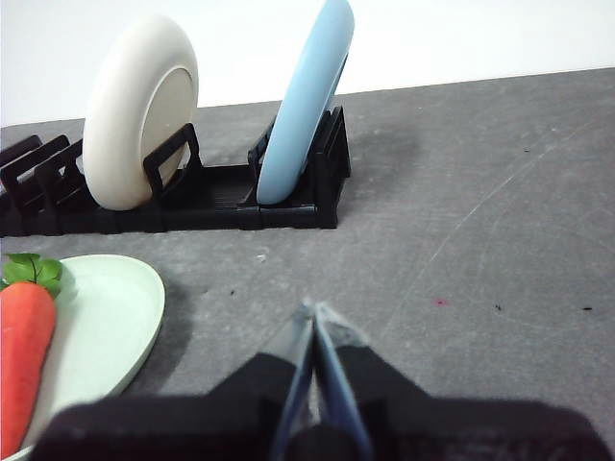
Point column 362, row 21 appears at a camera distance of 68.2 cm.
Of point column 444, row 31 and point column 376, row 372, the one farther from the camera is point column 444, row 31.
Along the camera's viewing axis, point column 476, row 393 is 23.7 cm out.
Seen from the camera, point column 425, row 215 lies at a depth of 39.2 cm.
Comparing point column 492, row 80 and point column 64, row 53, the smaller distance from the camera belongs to point column 492, row 80.
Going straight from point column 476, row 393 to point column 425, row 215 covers 18.6 cm.
